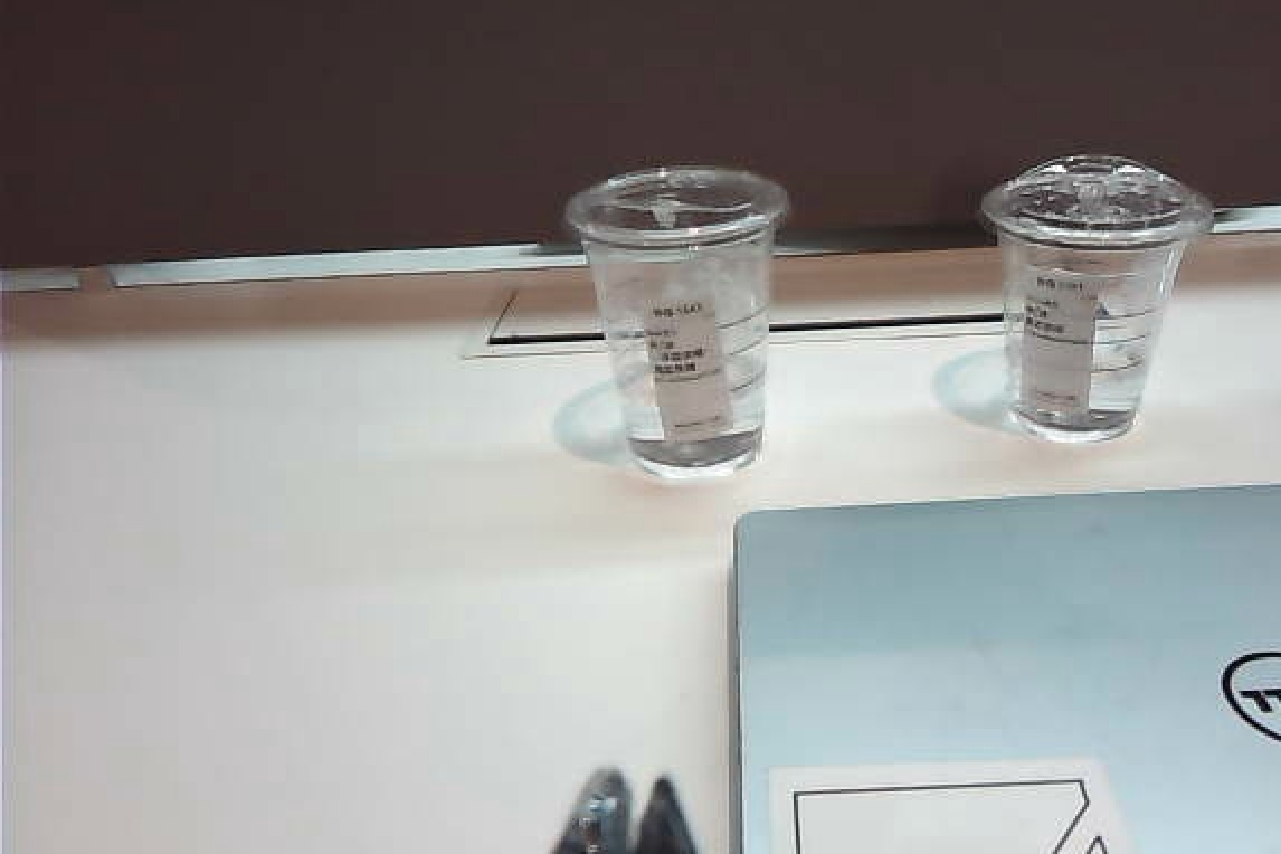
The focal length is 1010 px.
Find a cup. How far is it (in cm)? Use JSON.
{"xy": [678, 240], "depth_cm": 40.4}
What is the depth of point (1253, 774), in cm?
27.6
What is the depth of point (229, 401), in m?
0.574
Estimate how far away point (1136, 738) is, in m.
0.290
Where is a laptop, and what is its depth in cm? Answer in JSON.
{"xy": [1219, 647], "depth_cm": 32.1}
